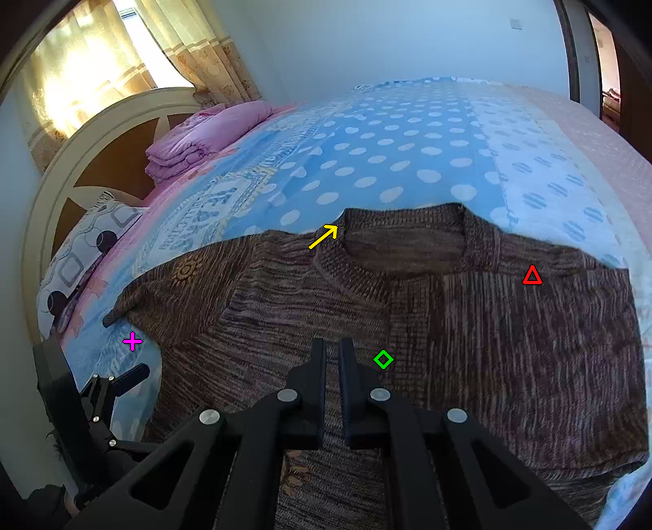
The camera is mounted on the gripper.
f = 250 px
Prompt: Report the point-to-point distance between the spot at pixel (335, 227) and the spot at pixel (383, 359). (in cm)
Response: I'd say 14.8 cm.

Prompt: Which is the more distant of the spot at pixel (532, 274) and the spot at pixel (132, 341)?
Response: I think the spot at pixel (132, 341).

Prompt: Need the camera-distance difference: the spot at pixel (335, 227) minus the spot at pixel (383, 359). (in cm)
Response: Depth difference is 9.9 cm.

